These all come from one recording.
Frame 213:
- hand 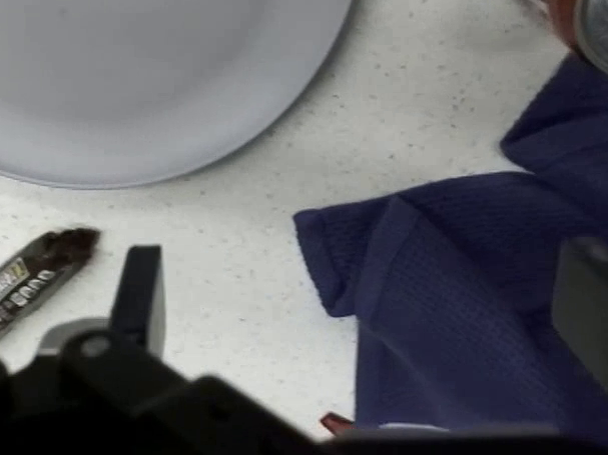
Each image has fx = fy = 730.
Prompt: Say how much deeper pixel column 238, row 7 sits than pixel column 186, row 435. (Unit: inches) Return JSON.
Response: {"estimate_in": 9.7}

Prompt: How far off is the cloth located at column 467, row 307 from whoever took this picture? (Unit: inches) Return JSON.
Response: {"estimate_in": 14.3}

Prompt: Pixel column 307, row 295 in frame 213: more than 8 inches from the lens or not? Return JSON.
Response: {"estimate": true}

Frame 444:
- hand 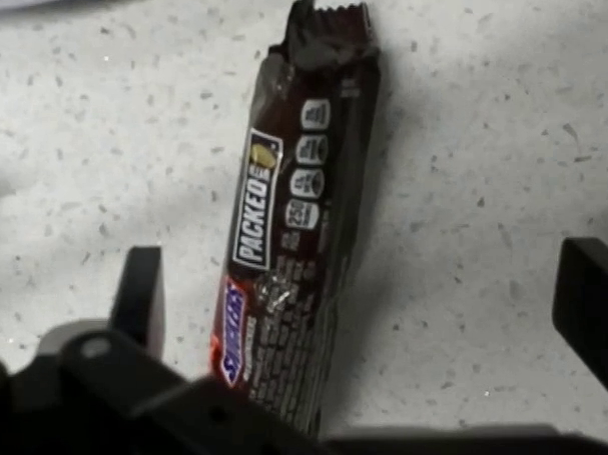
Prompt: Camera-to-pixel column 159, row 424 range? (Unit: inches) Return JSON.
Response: {"estimate_in": 3.6}

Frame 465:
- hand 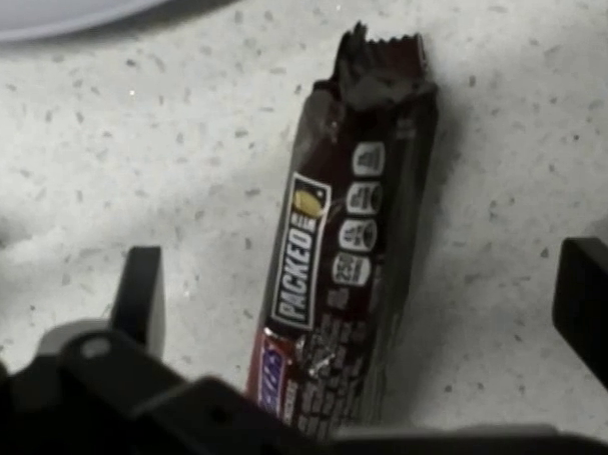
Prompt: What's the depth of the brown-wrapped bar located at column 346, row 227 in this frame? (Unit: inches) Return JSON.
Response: {"estimate_in": 6.3}

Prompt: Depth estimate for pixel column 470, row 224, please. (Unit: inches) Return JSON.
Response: {"estimate_in": 7.4}

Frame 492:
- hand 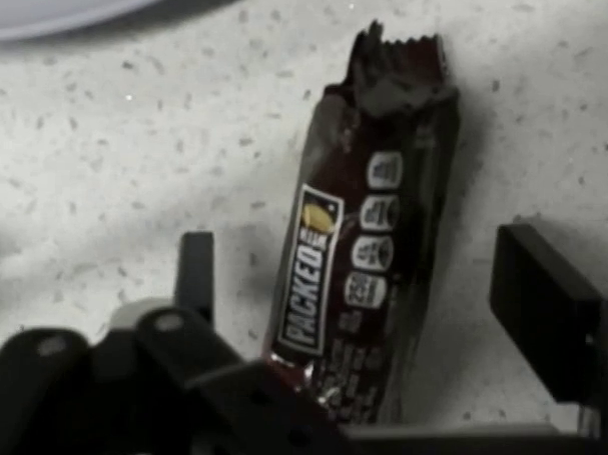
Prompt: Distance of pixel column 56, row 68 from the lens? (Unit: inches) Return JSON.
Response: {"estimate_in": 6.4}

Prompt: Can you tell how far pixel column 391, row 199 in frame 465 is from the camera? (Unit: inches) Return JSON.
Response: {"estimate_in": 6.3}

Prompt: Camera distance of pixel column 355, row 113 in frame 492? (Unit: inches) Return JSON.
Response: {"estimate_in": 5.4}

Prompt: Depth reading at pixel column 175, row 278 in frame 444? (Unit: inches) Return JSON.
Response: {"estimate_in": 8.4}

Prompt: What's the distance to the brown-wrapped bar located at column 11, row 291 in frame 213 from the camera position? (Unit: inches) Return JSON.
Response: {"estimate_in": 15.5}

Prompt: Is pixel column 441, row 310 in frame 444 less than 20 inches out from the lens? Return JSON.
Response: {"estimate": true}

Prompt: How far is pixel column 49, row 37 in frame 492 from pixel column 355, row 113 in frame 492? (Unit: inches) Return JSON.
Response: {"estimate_in": 2.9}

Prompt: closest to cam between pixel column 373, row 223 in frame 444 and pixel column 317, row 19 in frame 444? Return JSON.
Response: {"estimate": "pixel column 317, row 19 in frame 444"}

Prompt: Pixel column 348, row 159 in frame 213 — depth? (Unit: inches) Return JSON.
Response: {"estimate_in": 15.1}

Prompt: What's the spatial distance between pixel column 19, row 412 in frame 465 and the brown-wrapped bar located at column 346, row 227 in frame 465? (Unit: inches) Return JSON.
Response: {"estimate_in": 3.1}

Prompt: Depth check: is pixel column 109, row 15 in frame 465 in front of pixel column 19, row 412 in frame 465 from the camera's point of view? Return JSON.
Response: {"estimate": false}

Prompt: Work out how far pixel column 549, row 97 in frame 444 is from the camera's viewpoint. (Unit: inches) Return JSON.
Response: {"estimate_in": 7.9}

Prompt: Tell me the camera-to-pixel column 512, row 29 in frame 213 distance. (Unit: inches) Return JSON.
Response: {"estimate_in": 13.9}

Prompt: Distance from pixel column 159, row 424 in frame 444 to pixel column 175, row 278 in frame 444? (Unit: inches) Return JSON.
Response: {"estimate_in": 4.9}

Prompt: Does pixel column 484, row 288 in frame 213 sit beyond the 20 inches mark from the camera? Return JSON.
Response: {"estimate": false}

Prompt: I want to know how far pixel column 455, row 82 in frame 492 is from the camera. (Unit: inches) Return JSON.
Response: {"estimate_in": 6.5}

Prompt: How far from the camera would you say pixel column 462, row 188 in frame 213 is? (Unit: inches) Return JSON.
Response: {"estimate_in": 15.3}

